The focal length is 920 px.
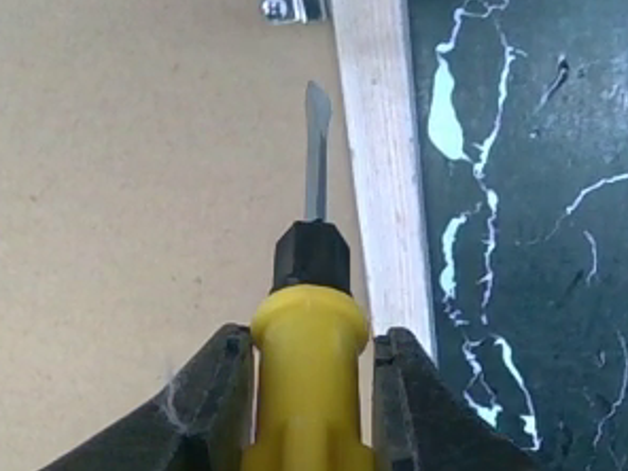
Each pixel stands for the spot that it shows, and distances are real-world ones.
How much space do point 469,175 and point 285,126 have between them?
0.165ft

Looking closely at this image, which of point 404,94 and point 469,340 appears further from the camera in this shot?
point 469,340

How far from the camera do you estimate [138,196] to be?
0.24 m

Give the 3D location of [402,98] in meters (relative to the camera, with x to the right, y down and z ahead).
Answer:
(0.021, -0.032, 0.213)

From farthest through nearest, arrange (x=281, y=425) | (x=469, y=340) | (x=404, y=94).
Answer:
(x=469, y=340) → (x=404, y=94) → (x=281, y=425)

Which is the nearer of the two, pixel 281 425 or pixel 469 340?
pixel 281 425

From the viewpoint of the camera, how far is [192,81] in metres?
0.23

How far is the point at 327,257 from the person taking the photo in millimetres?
159

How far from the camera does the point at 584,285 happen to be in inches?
9.84

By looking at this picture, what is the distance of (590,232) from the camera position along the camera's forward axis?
24.2 cm

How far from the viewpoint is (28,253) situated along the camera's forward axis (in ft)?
0.84

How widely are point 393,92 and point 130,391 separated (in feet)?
0.41

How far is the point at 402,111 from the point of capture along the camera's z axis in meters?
0.21

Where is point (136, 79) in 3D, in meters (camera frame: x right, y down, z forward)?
(-0.043, -0.038, 0.228)

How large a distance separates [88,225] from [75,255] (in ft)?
0.03

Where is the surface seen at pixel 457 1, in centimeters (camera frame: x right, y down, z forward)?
(3.4, -5.6, 21.8)

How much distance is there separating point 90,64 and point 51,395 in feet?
0.35

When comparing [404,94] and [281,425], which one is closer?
[281,425]

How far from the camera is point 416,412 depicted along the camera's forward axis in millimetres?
104

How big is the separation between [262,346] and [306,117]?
90 mm

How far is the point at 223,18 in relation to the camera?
0.22 meters

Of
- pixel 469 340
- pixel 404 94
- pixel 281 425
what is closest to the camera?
pixel 281 425

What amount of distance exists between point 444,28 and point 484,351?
0.10 meters
